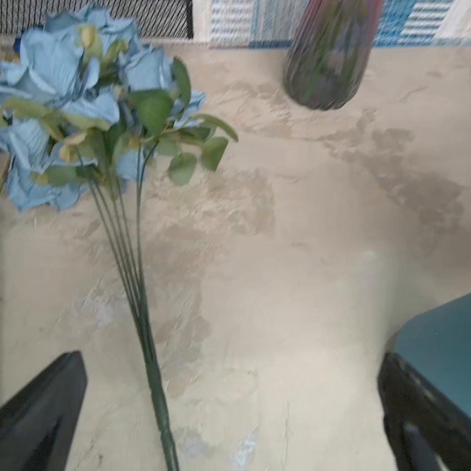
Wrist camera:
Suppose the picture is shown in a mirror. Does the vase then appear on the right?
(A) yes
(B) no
B
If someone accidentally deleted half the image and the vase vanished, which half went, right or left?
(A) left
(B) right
B
